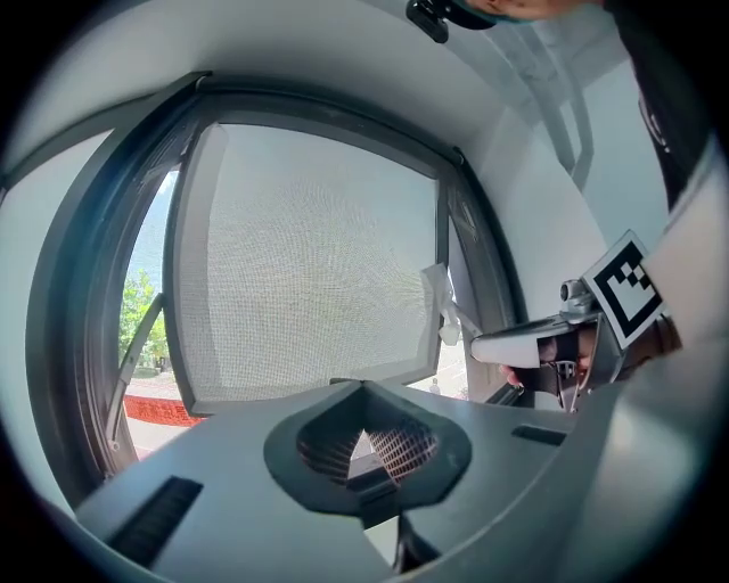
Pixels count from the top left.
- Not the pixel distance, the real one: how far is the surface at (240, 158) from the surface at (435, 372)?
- 90.5 cm
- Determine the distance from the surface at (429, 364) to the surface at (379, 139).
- 77.2 cm
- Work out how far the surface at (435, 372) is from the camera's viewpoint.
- 58.6 cm
